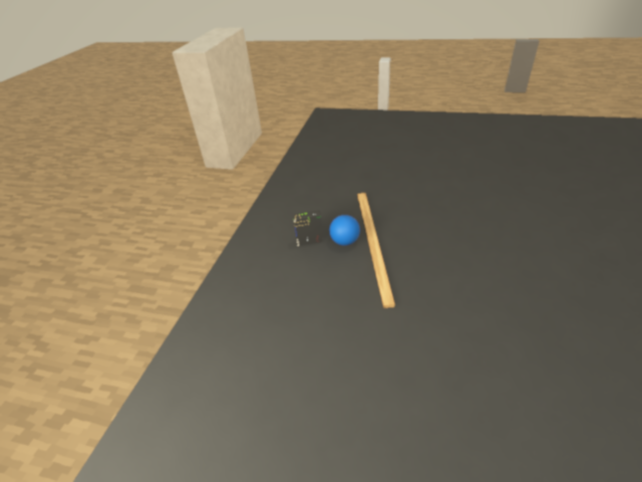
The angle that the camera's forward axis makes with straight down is 50 deg.
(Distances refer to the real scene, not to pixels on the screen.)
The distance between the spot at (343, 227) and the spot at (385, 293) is 135 millimetres.
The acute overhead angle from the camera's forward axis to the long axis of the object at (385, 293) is 0 deg.
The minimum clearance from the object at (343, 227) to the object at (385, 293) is 20 millimetres.
